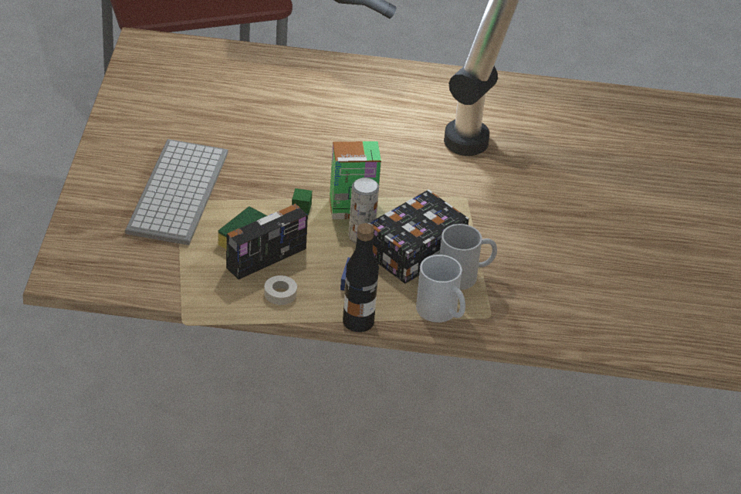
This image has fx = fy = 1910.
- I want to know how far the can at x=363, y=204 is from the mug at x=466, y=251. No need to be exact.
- 0.2m
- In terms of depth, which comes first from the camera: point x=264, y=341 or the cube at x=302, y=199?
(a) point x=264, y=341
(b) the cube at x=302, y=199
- b
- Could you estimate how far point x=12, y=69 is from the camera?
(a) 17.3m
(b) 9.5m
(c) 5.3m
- c
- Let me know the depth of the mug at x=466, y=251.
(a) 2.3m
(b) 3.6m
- b
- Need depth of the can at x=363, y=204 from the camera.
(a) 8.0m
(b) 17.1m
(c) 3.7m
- c
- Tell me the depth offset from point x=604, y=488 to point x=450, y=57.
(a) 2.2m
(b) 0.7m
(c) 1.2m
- c
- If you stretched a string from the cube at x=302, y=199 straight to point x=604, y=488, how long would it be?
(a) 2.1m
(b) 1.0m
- b
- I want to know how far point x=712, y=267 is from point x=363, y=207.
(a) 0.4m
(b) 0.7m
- b
